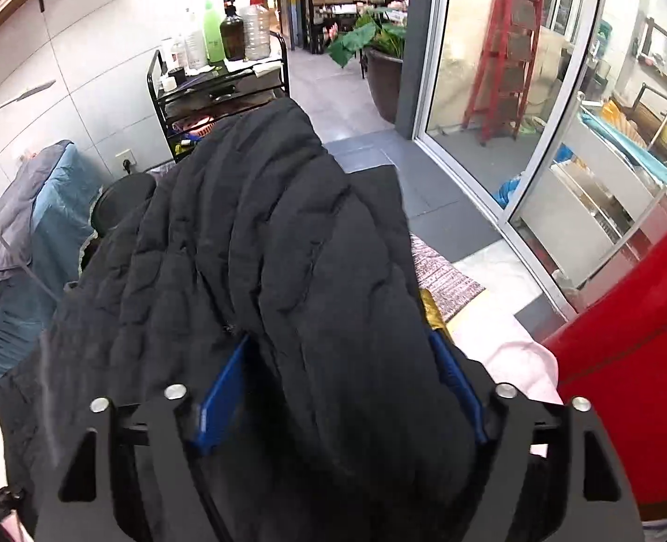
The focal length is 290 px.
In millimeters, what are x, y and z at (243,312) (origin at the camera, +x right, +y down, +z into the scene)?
(-37, 17, 115)

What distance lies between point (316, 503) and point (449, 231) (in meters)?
1.333

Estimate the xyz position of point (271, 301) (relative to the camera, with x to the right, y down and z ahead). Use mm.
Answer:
(-23, 11, 103)

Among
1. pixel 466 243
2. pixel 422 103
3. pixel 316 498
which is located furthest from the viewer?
pixel 422 103

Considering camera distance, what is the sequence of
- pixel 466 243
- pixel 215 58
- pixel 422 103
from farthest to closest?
pixel 422 103 > pixel 466 243 > pixel 215 58

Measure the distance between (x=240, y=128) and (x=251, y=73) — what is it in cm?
62.6

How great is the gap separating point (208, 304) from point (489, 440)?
0.124 m

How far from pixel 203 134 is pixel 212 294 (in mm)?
664

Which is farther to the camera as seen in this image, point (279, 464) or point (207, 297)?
point (207, 297)

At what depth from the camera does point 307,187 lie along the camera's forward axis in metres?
0.114

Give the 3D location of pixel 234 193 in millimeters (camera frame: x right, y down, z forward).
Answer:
(-46, -35, 123)

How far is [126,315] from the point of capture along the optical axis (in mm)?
124

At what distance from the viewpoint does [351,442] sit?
81mm

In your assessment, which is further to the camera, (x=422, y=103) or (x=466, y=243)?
(x=422, y=103)

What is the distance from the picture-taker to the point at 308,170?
0.396 ft

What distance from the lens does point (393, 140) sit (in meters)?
1.694

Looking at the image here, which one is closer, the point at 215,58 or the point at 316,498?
the point at 316,498

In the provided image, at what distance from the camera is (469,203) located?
4.461 ft

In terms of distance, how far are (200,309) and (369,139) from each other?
1.836 metres

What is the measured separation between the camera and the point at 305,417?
96 mm

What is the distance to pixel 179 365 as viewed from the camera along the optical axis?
0.120 m

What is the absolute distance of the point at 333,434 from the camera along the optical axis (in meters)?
0.083

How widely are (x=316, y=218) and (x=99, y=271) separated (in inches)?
5.70
